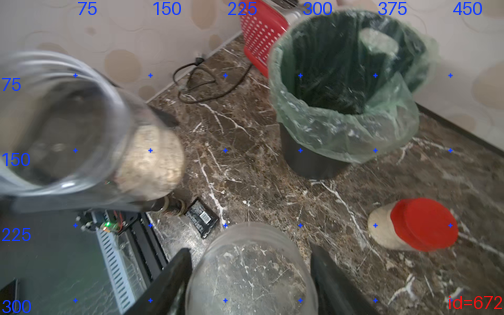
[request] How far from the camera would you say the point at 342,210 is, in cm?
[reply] 39.5 cm.
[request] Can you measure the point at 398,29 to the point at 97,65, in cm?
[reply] 74.6 cm.
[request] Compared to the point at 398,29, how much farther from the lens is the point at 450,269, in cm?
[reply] 7.2 cm.
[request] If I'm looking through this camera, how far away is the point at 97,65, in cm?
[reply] 53.8 cm.
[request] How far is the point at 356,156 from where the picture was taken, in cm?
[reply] 20.6 cm.
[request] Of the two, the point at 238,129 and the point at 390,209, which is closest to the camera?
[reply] The point at 390,209.
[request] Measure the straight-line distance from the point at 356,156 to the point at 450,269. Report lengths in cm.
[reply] 33.7 cm.
